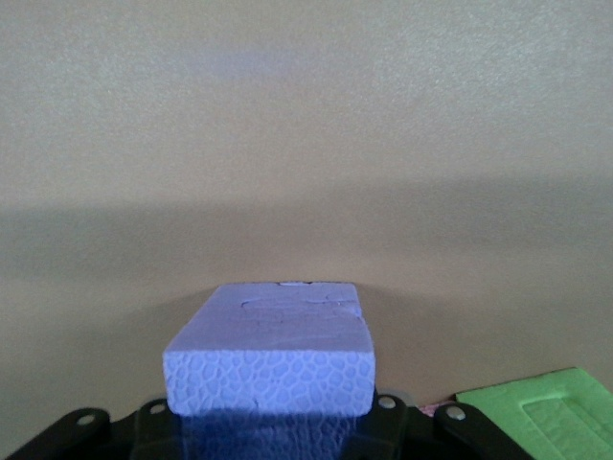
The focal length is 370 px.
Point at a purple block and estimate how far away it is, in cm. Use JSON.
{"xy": [266, 347], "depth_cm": 10.1}
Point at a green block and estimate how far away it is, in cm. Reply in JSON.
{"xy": [556, 414], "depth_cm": 15.1}
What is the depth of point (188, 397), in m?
0.102
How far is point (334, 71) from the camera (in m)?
0.142
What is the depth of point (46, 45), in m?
0.137
